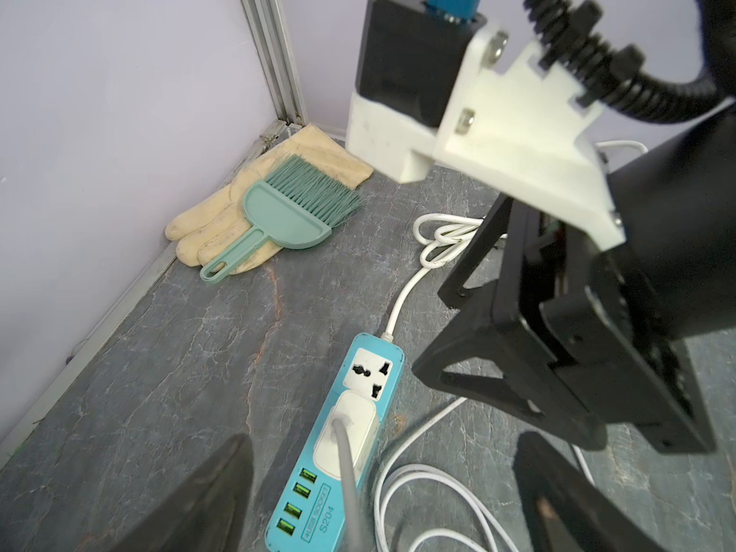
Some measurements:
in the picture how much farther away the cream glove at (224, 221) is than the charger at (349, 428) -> Roughly 155mm farther from the camera.
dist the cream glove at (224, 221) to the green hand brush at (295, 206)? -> roughly 87mm
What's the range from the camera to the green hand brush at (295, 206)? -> 391mm from the camera.
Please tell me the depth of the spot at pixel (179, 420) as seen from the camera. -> Estimated at 295mm.
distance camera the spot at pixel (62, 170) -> Estimated at 306mm.
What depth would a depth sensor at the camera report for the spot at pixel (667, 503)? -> Roughly 240mm.
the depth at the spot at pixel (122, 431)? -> Approximately 294mm.
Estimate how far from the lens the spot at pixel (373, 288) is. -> It's 349mm away.
